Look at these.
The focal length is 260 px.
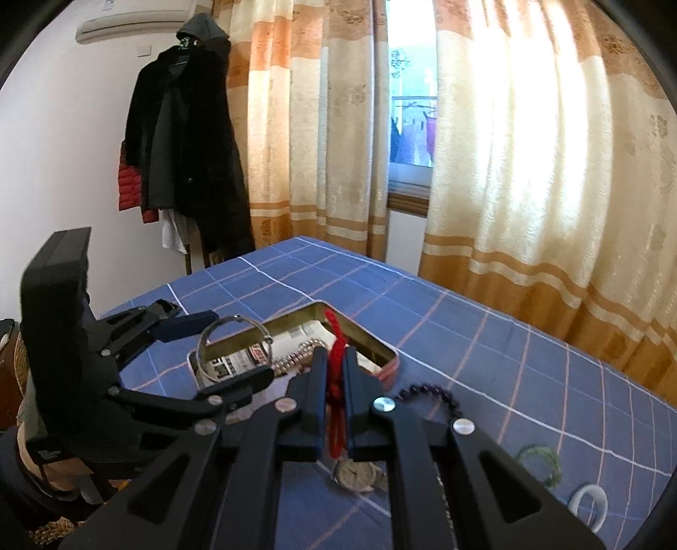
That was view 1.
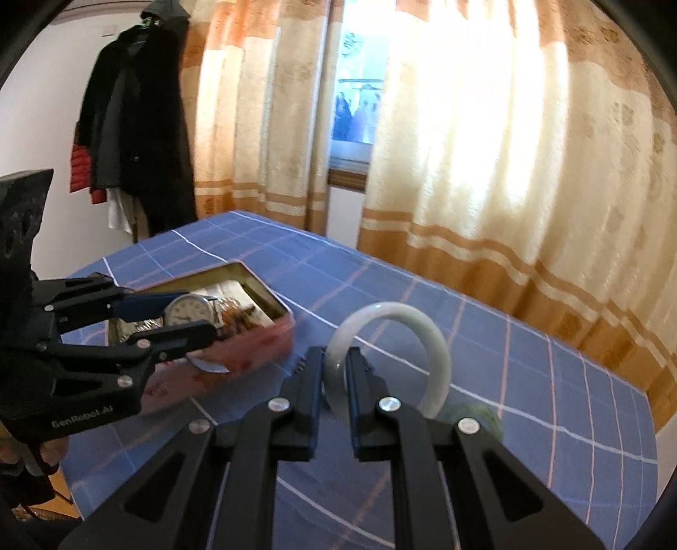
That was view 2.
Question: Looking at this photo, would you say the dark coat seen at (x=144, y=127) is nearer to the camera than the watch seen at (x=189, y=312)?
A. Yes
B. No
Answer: B. No

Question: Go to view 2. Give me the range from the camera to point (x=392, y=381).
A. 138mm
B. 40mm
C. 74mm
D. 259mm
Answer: D. 259mm

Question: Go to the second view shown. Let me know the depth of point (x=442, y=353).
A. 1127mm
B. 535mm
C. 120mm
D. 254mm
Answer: C. 120mm

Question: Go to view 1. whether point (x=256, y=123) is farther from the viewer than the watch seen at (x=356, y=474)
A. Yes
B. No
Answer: A. Yes

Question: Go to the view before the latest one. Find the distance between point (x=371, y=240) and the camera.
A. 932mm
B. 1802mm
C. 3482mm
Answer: A. 932mm

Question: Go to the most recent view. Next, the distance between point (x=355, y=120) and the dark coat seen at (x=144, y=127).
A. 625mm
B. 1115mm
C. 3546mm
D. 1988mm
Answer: B. 1115mm

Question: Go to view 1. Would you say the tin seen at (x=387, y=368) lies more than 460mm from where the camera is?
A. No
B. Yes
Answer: A. No

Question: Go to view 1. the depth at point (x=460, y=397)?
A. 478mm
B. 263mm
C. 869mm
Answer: B. 263mm

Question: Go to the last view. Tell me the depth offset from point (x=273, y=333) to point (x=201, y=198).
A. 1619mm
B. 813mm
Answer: B. 813mm

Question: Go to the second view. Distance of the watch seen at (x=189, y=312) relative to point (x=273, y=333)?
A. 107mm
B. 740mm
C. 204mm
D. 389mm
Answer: A. 107mm

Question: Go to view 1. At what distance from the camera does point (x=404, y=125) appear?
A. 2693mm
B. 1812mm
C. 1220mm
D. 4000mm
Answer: C. 1220mm

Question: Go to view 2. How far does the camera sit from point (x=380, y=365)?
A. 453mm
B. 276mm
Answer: B. 276mm

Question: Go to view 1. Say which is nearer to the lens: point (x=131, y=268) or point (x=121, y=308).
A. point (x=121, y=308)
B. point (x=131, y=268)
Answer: A. point (x=121, y=308)

